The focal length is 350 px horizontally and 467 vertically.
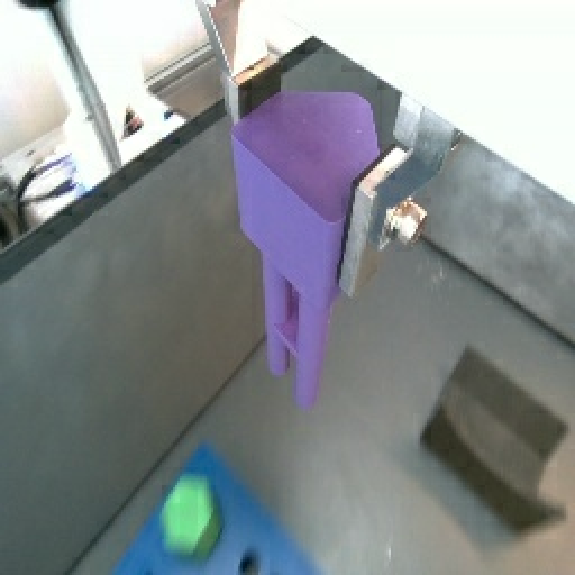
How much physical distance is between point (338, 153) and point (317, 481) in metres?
0.329

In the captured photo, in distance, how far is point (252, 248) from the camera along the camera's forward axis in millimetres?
464

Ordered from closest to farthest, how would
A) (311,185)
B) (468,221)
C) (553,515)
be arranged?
(311,185) → (553,515) → (468,221)

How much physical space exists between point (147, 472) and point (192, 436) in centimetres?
5.6

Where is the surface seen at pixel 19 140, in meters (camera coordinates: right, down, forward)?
(-0.565, -0.242, 0.752)

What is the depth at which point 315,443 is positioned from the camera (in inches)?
16.37

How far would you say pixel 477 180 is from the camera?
1.718 feet

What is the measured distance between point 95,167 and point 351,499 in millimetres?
491

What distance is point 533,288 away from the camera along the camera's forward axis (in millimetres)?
490

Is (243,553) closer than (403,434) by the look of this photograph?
Yes

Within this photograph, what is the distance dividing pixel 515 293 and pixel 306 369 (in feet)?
1.434

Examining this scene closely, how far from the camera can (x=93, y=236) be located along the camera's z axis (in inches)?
14.17

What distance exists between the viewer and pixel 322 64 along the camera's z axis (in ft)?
1.751

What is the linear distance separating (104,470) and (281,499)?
19.0cm

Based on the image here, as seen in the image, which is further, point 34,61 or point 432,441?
point 34,61

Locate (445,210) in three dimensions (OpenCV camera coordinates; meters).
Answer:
(0.258, -0.094, 0.546)

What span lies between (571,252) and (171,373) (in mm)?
533

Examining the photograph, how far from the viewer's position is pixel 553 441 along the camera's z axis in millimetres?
393

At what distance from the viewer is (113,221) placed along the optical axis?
1.215 feet

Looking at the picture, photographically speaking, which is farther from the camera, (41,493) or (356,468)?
(356,468)

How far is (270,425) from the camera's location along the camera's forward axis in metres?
0.426

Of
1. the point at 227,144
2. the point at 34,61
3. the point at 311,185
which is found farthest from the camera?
the point at 34,61

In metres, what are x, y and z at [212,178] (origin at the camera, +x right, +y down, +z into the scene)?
(-0.084, -0.103, 0.432)
